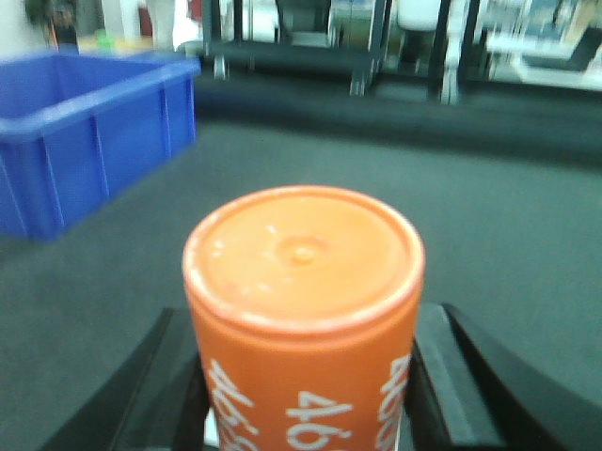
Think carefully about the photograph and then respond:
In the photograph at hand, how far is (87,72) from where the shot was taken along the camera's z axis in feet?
3.233

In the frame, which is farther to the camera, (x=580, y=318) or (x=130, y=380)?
(x=580, y=318)

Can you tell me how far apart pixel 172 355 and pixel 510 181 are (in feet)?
2.871

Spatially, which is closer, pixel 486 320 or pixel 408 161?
pixel 486 320

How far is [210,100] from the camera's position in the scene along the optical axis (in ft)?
3.653

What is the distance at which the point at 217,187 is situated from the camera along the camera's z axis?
80.6cm

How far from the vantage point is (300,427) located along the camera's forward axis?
8.2 cm

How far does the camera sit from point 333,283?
0.080 metres

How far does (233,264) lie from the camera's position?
8.5 centimetres

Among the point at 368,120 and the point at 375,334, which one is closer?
the point at 375,334

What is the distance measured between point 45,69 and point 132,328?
0.714 m

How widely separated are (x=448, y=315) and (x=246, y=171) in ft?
2.579

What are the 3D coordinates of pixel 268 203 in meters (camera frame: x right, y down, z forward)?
(-0.007, -0.001, 0.103)

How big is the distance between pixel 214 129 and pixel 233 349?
1030mm

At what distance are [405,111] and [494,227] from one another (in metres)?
0.380

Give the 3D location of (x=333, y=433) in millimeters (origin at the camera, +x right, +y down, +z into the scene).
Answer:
(6, 40, 84)

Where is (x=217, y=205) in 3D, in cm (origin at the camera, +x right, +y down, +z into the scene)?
(-13.3, -0.7, 74.4)

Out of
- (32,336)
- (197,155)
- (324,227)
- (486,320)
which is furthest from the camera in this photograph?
(197,155)

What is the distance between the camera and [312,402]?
79 millimetres

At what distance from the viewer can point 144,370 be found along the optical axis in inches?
3.36

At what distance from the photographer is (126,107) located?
73.5 centimetres

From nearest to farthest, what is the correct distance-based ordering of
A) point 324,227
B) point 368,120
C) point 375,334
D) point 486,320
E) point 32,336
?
point 375,334
point 324,227
point 32,336
point 486,320
point 368,120
